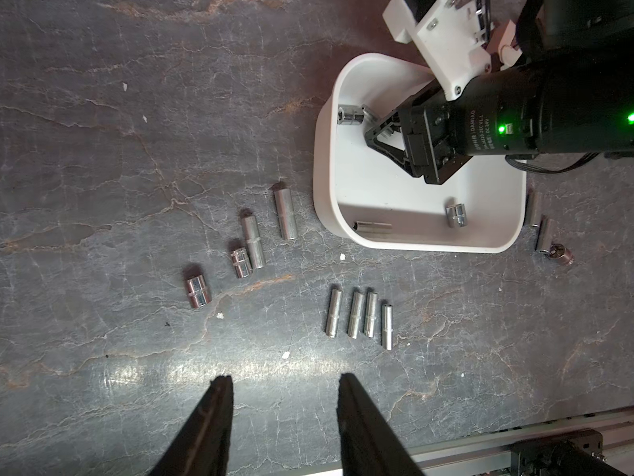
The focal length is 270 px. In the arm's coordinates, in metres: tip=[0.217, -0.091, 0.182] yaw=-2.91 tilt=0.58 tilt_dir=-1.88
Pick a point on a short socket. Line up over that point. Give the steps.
Short socket: at (198, 291)
Spot straight below the gripper: (227, 296)
Gap right in the picture ≈ -0.027 m
Gap up in the picture ≈ 0.008 m
Picture right, in the arm's axes = (cos(yaw), sin(yaw)) = (cos(-2.91), sin(-2.91)) = (-0.973, -0.230)
Picture up, in the arm's axes = (-sin(yaw), cos(yaw)) = (0.230, -0.973)
Move = gap right × picture right + gap up × picture up = -0.027 × (-0.973, -0.230) + 0.008 × (0.230, -0.973) = (0.028, -0.002) m
New position = tip + move = (0.217, -0.091) + (0.028, -0.002) = (0.245, -0.093) m
Length of the move = √(0.028² + (-0.002)²) = 0.028 m
Lined up before moving (within 0.02 m)? 0.028 ≥ 0.02, so no
